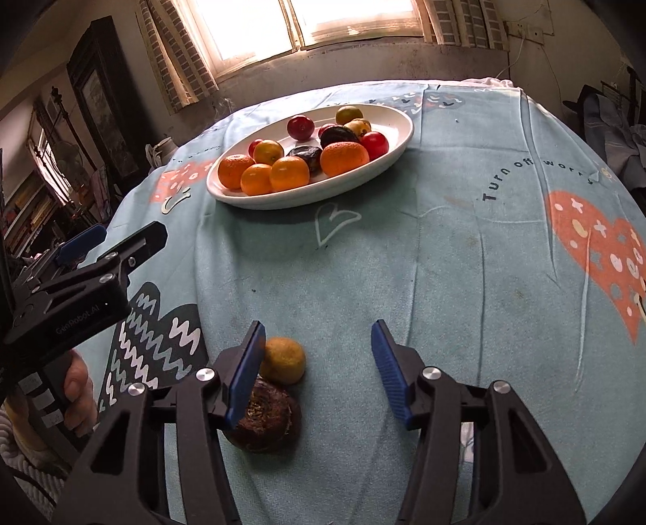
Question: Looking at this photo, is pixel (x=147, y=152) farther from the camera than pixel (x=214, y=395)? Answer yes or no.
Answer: yes

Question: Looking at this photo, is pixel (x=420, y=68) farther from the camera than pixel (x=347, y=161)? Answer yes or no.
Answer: yes

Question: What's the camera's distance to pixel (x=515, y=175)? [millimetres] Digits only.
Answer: 167

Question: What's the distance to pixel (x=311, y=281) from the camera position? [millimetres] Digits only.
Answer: 171

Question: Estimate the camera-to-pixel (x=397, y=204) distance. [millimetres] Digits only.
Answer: 194

